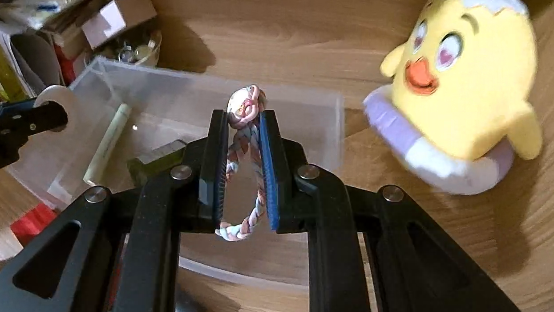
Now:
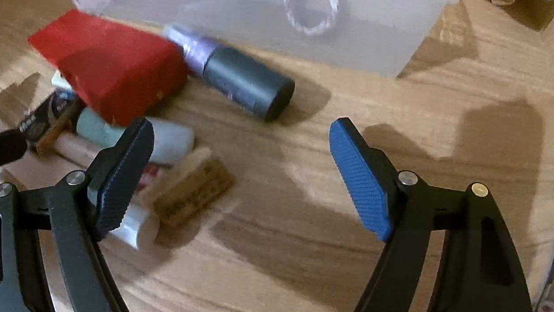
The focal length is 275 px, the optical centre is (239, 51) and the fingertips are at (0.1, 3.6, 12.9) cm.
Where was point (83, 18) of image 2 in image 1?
[49, 213]
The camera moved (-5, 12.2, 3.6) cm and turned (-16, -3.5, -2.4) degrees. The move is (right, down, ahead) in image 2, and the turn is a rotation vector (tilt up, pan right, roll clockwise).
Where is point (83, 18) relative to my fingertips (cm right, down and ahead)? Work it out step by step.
Same point in image 1: (49, 213)
Lens distortion: too large to triangulate
Estimated depth ≈ 19.0 cm
Right of the camera ≈ -12.3 cm
Down from the camera ≈ -2.5 cm
Offset = (right, down, depth) - fingertips = (-12.3, -2.5, 19.0) - (0.1, 3.6, 12.9) = (-12.4, -6.1, 6.1) cm
Would the fingertips close on that exact spot? no
